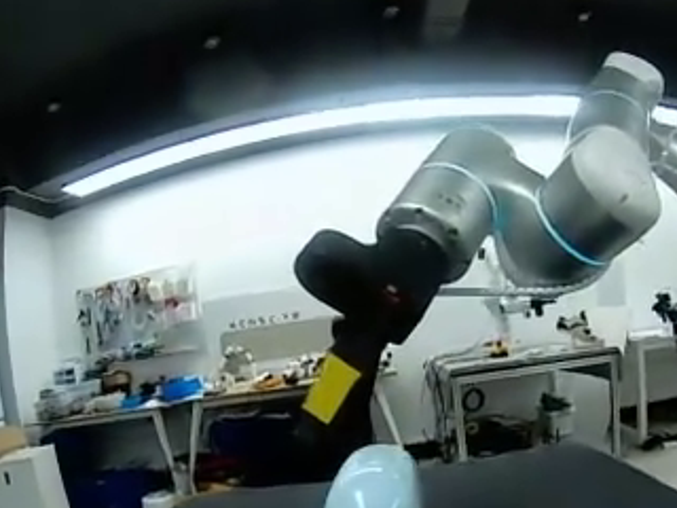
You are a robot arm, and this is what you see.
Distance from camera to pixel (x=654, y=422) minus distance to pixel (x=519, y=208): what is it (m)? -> about 2.28 m
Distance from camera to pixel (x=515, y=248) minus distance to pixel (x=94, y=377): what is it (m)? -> about -2.69 m
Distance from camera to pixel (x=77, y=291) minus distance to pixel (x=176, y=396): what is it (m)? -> about 0.72 m
